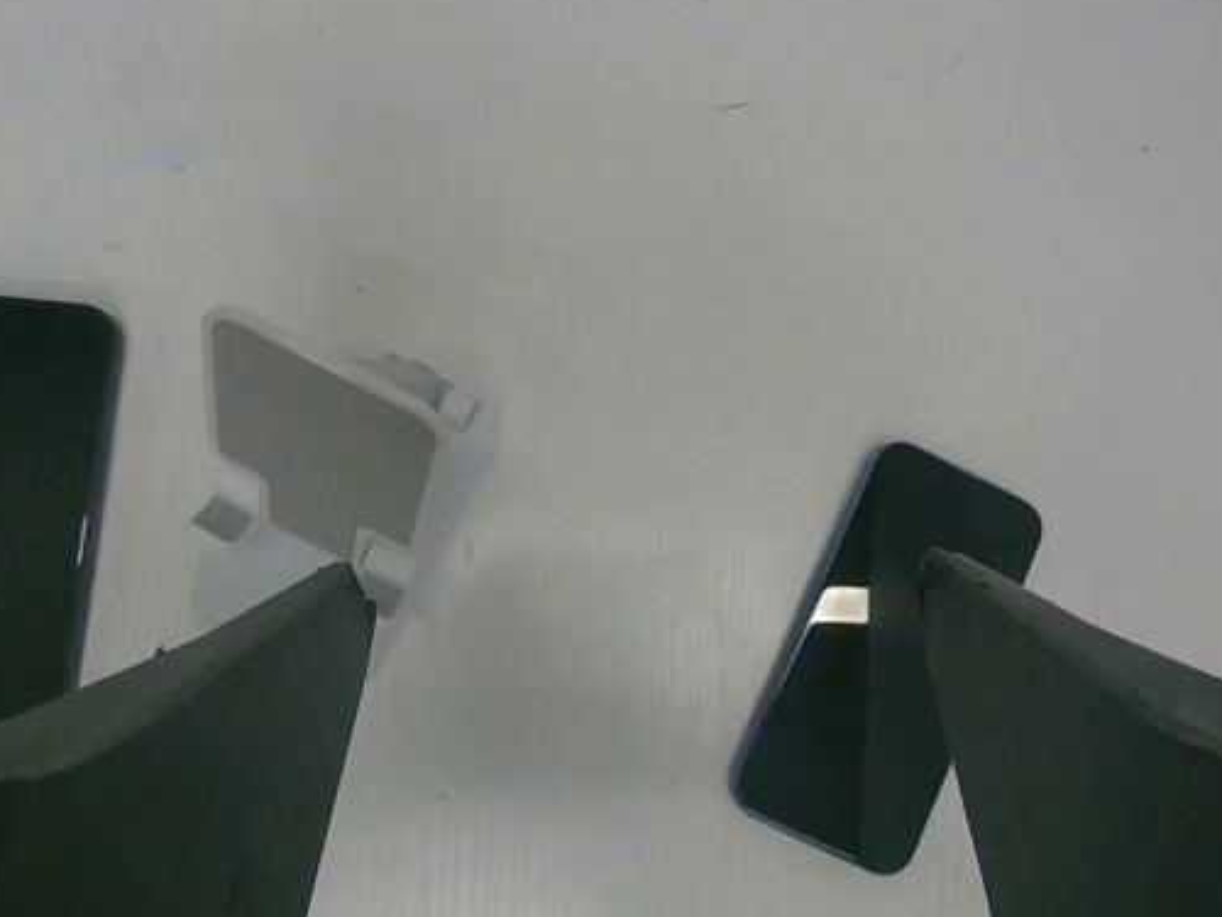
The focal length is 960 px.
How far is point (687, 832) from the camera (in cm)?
33.1
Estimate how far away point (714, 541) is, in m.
0.34
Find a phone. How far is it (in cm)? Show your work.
Position in the image: (841, 759)
Opposite edges: (809, 841), (967, 473)
Size in pixels = √((967 − 809)² + (841 − 473)²) = 400 px
Real size ≈ 14.4 cm
Distance = focal length × real size ÷ size in pixels = 960 × 14.4 ÷ 400 = 34.6 cm
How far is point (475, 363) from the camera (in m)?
0.34
